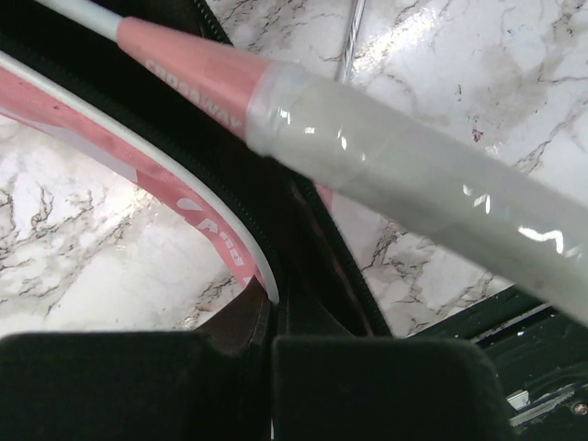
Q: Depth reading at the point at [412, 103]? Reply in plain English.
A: Close to 230 millimetres.
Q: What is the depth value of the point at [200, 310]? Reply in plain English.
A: Somewhere near 258 millimetres.
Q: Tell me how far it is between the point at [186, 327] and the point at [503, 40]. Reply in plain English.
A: About 285 millimetres, straight-line.
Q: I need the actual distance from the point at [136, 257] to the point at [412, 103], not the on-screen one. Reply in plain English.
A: Roughly 213 millimetres.
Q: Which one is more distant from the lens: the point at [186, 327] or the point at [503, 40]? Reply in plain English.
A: The point at [186, 327] sits farther back.
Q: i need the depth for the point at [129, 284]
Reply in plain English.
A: The camera is 254 millimetres from the point at [129, 284].
